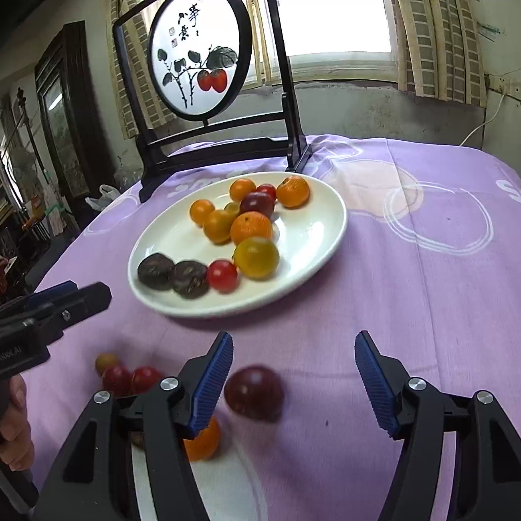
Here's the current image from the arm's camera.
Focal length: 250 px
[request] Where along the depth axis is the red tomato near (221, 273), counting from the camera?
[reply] 21.2 centimeters
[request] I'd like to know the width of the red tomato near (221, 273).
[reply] 2.8 centimeters
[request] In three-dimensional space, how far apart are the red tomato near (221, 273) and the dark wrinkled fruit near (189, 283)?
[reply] 3.2 centimeters
